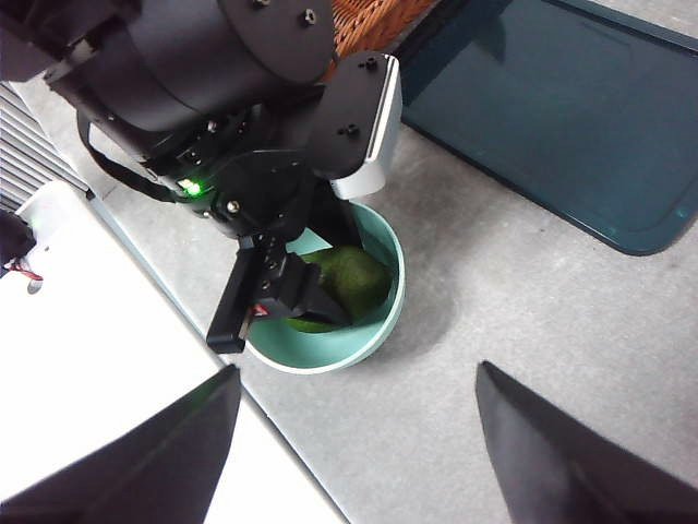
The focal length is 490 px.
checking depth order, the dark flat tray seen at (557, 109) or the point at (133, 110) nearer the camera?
That would be the point at (133, 110).
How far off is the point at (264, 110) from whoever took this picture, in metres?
About 0.222 m from the camera.
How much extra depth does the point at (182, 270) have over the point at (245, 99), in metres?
By about 0.242 m.
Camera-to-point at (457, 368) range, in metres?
It's about 0.322 m away.
